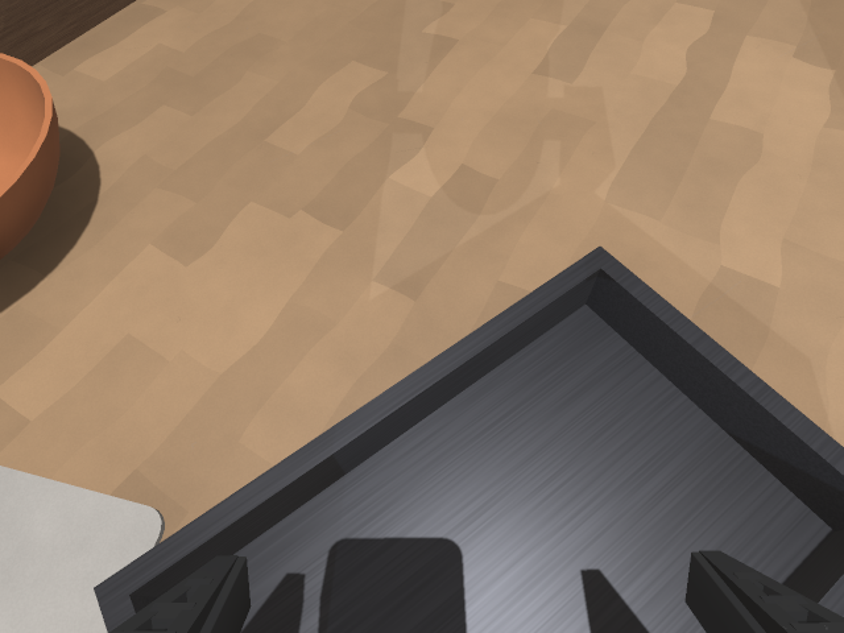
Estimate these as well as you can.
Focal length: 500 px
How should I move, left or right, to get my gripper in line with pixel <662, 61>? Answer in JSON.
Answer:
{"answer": "right"}
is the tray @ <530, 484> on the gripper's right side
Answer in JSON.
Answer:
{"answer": true}
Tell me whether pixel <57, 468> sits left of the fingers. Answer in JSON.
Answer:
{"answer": true}
